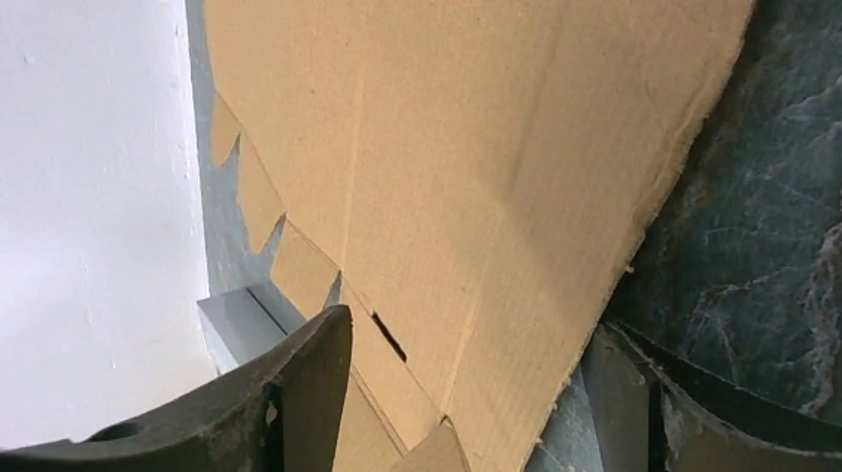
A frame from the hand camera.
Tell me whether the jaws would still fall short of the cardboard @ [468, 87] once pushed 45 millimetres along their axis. yes
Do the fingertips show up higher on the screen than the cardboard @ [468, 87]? no
